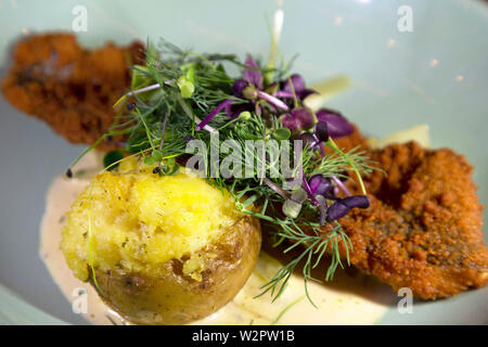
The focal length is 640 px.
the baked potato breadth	7 cm
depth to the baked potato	22 cm
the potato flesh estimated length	6 cm
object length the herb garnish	11 cm
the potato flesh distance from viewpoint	22 cm
